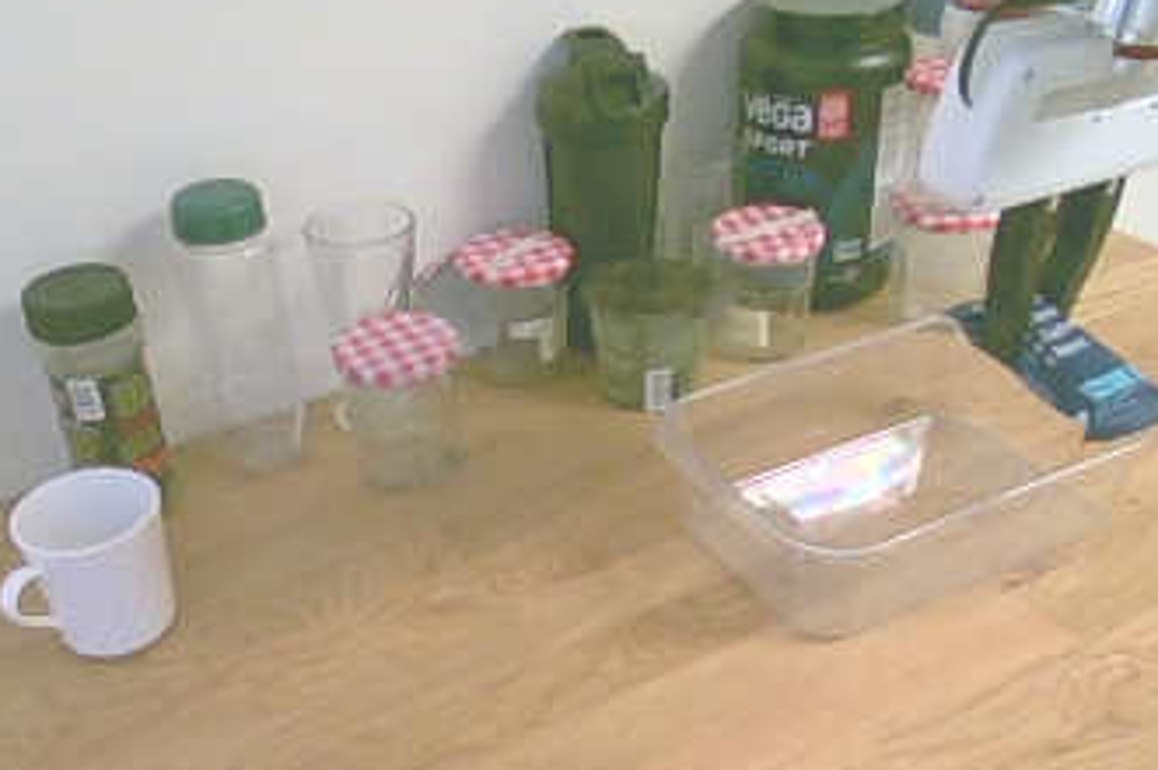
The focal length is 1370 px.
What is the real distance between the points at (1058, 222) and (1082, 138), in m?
0.048
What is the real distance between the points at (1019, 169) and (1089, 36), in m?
0.061
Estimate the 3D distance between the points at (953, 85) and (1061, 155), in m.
0.069
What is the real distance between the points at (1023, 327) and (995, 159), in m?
0.124
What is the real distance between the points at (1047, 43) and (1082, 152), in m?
0.071
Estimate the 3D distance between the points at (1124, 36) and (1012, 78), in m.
0.068
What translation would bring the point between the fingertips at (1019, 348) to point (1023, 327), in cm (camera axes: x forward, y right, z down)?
-2.8, -0.9, -0.7
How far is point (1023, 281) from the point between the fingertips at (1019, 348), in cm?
5.5
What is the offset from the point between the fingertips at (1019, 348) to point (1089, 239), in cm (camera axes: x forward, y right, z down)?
-3.7, 2.1, -5.0
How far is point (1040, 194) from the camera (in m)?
0.652
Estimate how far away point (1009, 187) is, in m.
0.622
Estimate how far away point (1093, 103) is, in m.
0.628
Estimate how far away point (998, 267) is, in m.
0.696
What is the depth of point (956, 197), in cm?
61.6
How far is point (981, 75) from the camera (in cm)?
59.3
